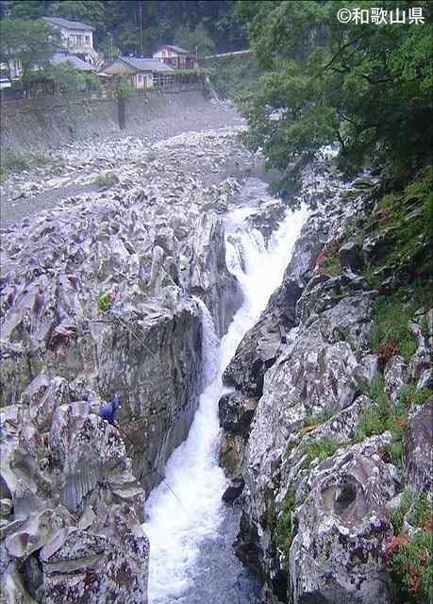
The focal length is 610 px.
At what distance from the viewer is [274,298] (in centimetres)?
2325

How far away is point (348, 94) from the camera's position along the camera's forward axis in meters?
15.9

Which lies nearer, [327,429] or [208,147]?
[327,429]

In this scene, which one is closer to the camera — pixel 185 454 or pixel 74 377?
pixel 74 377

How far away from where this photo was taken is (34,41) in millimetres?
44812

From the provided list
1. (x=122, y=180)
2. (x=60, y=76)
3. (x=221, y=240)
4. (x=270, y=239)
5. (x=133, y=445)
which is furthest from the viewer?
(x=60, y=76)

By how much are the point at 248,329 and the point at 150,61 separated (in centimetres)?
5163

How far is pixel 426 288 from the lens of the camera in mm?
14172

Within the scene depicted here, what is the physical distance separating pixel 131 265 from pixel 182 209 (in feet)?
34.6

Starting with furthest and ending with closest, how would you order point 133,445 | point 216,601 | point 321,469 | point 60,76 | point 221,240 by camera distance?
point 60,76
point 221,240
point 133,445
point 216,601
point 321,469

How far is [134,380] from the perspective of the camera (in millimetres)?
17250

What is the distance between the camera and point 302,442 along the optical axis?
12688 mm

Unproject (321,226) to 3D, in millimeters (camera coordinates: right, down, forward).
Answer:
(4101, -2937, 24078)

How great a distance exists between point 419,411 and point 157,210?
1914 cm

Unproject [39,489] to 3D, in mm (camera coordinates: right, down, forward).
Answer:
(-3227, 3408, 11188)

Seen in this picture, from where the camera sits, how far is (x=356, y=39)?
1442 centimetres

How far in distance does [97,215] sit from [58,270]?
6.85 meters

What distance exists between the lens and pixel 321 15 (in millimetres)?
14719

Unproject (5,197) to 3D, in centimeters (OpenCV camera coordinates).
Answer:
(-1163, -574, 3384)

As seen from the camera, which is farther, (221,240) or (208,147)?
(208,147)

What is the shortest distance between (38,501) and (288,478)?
16.0ft

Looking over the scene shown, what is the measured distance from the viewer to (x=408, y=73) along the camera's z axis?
13.0 meters

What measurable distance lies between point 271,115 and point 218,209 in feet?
43.9
